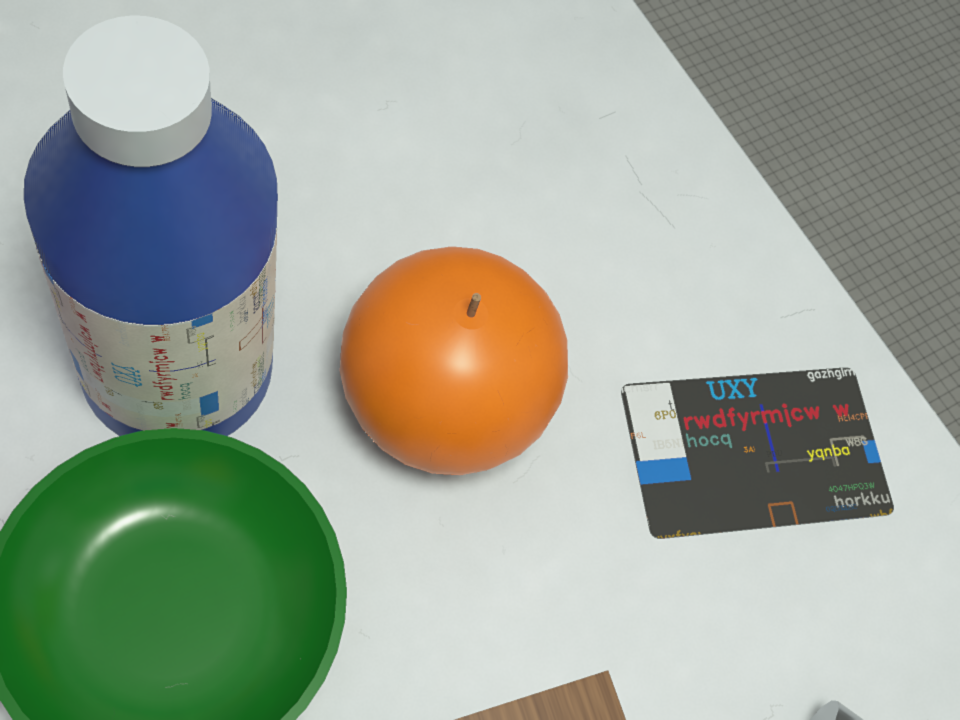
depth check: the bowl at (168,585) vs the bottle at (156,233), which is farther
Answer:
The bowl
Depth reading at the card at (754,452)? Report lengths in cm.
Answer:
Approximately 41.5 cm
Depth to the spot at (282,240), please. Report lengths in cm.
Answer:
Approximately 42.0 cm
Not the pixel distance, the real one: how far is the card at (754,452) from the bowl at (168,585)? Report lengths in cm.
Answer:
Approximately 19.3 cm
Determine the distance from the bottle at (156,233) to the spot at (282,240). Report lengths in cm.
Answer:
Approximately 13.9 cm
